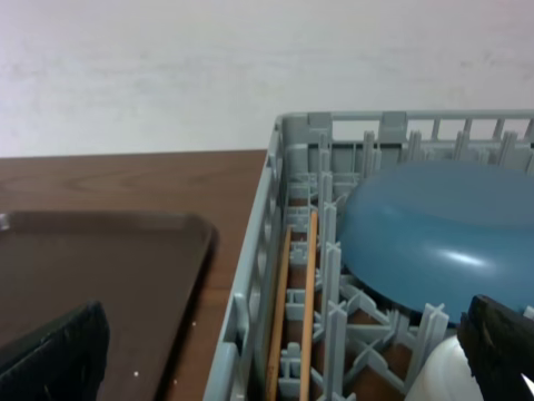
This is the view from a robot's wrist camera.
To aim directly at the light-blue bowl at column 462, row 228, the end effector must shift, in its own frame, down.
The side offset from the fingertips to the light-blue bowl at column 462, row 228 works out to 12 cm to the right.
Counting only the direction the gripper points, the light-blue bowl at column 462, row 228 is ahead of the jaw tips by 13 cm.
